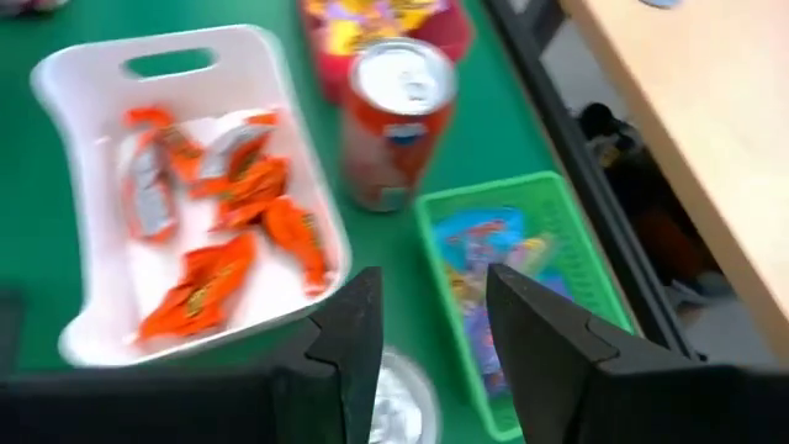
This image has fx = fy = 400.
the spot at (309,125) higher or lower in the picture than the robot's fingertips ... higher
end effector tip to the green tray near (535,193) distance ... 21.4 centimetres
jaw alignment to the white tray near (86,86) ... left: 20.9 centimetres / up: 4.7 centimetres
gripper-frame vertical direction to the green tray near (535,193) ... down
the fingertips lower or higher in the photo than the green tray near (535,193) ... lower
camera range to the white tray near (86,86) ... 25.5 centimetres
